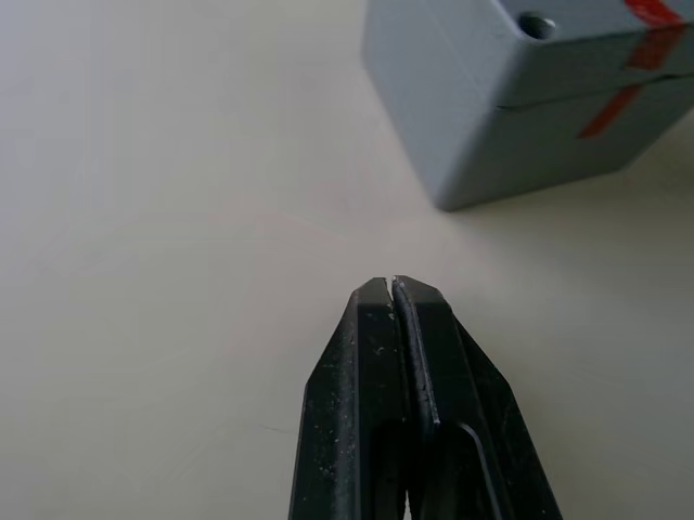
Operator: Now find how far pixel (401,364) is from pixel (598,137). [centimetres] No need to be exact. Digits only.
Robot: 9
Operator: How much distance separates the camera from pixel (548,48)? [centimetres] No need to be exact. Digits only.
Robot: 8
Operator: Is pixel (598,137) or pixel (374,288) the nearer one?
Robot: pixel (374,288)
Operator: Are the camera and pixel (596,95) more than 4 centimetres apart? Reply YES or NO.
Robot: YES.
Operator: Depth check: which is nearer the camera, pixel (643,66) or pixel (401,364)?
Robot: pixel (401,364)
Operator: In the actual world, pixel (596,95) is how far from pixel (643,66)? [centimetres] No need to be exact. Digits only.
Robot: 1
Operator: Estimate the distance between the camera and pixel (524,87). [centimetres] No need to be exact. Digits only.
Robot: 8
Operator: Measure the straight-line distance from pixel (548,48) to pixel (374,288). [centimetres] No need to be exact. Digits only.
Robot: 5
